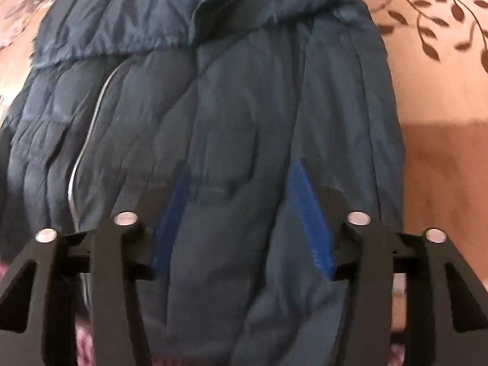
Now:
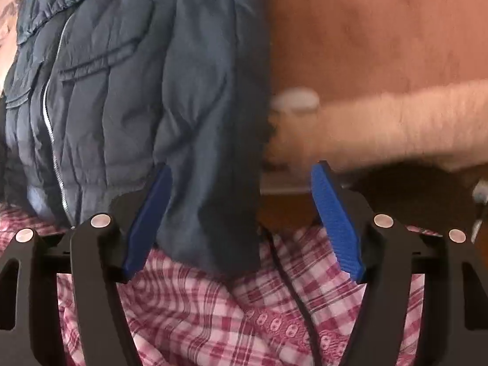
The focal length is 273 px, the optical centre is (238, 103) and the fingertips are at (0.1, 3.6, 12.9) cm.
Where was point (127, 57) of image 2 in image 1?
[218, 201]
